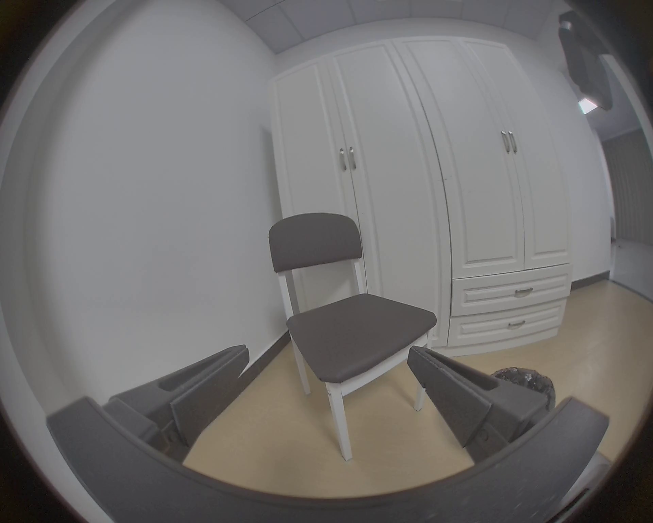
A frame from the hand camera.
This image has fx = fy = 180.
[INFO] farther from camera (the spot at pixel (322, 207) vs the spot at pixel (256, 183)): the spot at pixel (256, 183)
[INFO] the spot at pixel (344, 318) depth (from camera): 54.9 centimeters
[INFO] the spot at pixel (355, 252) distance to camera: 76.0 centimeters
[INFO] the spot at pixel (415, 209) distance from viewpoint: 69.9 centimeters
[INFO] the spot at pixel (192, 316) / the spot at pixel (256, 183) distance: 86.5 centimeters
